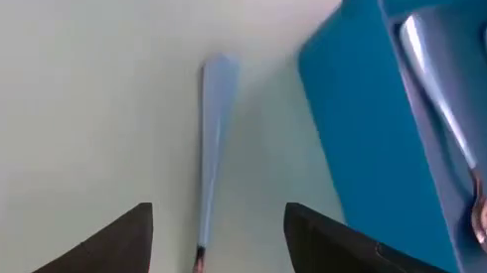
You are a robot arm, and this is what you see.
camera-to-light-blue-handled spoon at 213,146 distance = 17 centimetres
